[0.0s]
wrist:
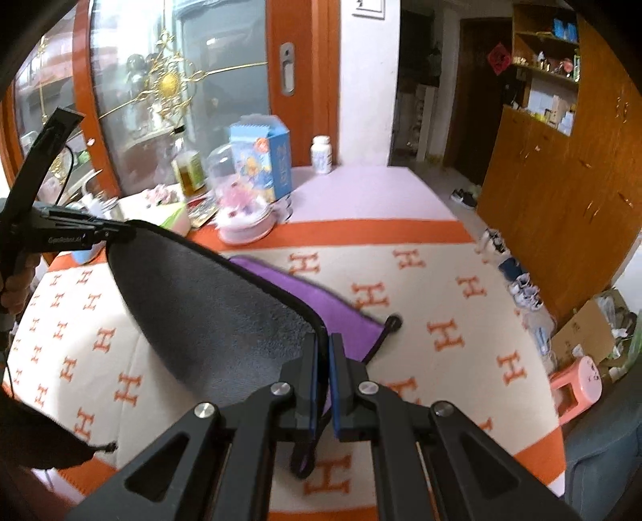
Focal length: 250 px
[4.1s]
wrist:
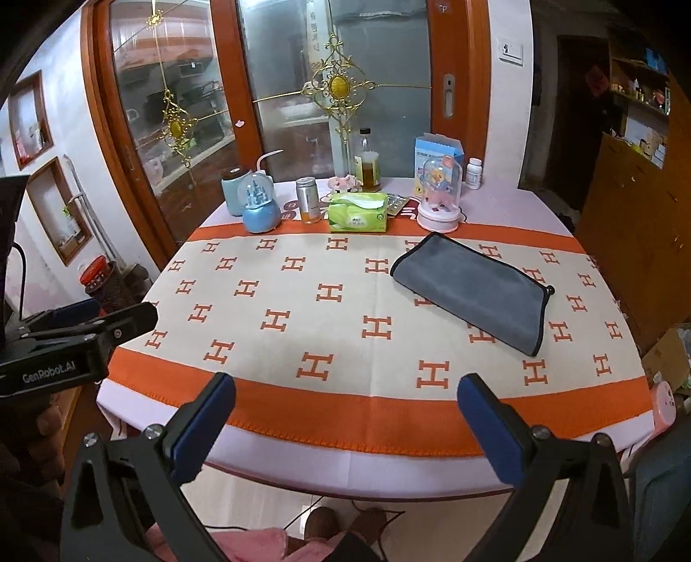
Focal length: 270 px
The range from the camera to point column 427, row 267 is 48.8 centimetres.
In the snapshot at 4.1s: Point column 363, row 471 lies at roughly 27.8 centimetres from the camera.
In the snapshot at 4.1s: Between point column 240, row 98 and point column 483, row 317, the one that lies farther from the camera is point column 240, row 98.
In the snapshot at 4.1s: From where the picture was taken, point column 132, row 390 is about 36.0 centimetres away.
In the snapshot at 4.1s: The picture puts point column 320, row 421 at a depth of 32.8 centimetres.
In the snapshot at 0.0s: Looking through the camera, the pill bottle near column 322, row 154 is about 59.7 centimetres away.
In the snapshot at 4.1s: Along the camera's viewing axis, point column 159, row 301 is 52.2 centimetres out.
